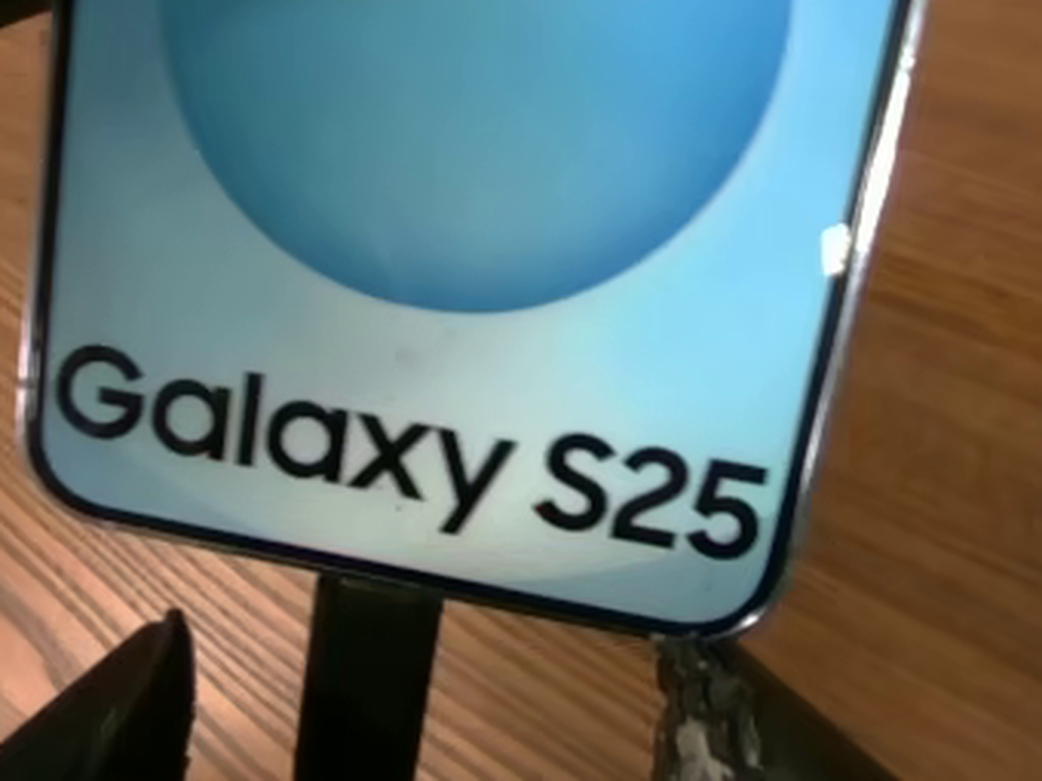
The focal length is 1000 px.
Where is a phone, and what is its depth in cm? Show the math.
Pixel: (476, 114)
Edges: (57, 44), (876, 212)
Apparent span = √((876 - 57)² + (212 - 44)²) = 836 px
Real span ≈ 6.8 cm
Depth = focal length · real span / apparent span = 1000 · 6.8 / 836 = 8.1 cm
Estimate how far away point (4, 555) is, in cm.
40.2
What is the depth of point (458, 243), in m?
0.079
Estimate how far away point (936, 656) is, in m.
0.257
